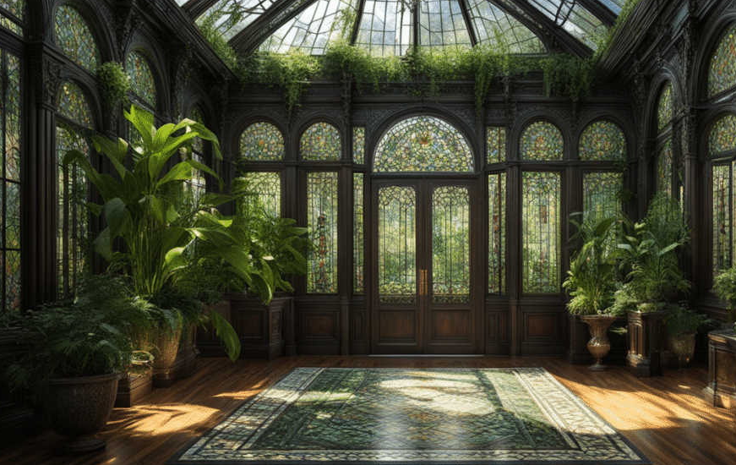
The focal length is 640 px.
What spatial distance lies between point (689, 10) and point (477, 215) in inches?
154

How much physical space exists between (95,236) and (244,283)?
107 inches

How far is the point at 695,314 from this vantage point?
21.2 feet

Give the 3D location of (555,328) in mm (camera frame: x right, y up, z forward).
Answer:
(2614, -1336, 8896)

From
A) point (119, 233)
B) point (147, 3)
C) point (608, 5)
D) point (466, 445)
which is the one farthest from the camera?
point (608, 5)

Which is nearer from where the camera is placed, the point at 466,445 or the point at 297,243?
the point at 466,445

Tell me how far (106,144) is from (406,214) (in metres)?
4.85

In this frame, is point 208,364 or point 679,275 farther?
point 208,364

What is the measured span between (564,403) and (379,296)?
3.98 metres

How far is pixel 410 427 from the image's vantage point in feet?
16.1

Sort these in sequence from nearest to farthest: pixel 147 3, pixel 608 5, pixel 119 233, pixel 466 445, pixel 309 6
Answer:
pixel 466 445, pixel 119 233, pixel 147 3, pixel 608 5, pixel 309 6

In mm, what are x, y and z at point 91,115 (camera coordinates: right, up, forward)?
(-2557, 1086, 6058)

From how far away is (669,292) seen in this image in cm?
697

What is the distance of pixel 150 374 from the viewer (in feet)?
20.0

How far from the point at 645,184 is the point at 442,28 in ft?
11.9

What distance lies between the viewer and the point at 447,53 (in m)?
9.13

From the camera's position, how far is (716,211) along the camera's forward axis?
654 centimetres

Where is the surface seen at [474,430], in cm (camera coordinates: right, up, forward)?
(80, -148, 482)

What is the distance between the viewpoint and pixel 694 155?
6.68m

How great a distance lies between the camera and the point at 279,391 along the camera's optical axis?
6.42 meters

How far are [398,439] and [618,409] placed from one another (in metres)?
2.10

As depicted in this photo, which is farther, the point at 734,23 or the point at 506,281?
the point at 506,281

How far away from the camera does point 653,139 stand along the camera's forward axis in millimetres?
8242
